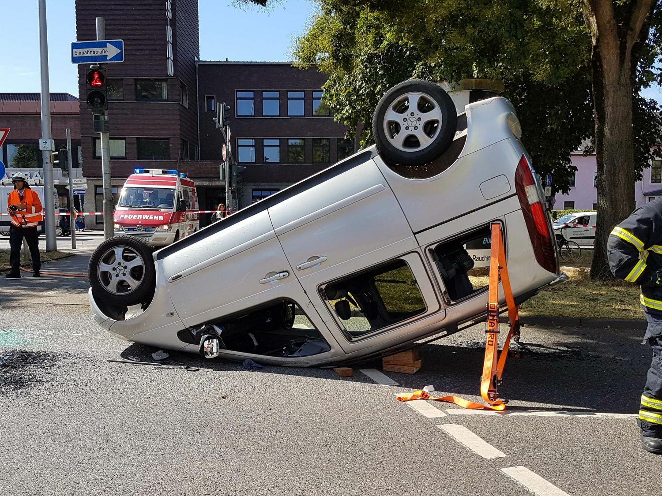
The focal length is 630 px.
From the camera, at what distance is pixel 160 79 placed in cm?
3724

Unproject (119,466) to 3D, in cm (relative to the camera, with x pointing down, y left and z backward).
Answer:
(122, 118, -348)

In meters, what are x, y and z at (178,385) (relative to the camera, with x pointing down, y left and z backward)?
(1.12, 1.25, -5.09)

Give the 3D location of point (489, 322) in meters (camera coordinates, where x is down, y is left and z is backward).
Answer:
(0.54, -1.15, -4.60)

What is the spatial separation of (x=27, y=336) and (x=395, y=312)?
406 cm

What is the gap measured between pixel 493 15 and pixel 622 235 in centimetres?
685

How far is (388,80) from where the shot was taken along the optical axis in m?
16.4

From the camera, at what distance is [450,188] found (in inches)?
186

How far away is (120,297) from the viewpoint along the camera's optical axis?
573 centimetres

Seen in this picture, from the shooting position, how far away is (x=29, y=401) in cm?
461

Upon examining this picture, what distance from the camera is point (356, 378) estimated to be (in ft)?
17.6

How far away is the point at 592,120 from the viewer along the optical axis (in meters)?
17.2

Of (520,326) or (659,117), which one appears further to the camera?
(659,117)

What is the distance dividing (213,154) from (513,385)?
39.1m

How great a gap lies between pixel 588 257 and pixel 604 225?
10.1m

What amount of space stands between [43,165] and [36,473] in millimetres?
14010

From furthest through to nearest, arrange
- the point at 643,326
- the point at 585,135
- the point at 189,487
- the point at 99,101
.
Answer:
the point at 585,135
the point at 99,101
the point at 643,326
the point at 189,487

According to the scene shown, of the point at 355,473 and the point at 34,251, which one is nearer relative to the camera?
the point at 355,473

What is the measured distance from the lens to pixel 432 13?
10055 millimetres

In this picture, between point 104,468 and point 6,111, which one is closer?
point 104,468

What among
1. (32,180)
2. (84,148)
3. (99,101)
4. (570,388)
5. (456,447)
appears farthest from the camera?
(84,148)

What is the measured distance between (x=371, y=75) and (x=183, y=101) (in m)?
24.8

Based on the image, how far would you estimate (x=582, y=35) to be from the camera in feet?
39.4
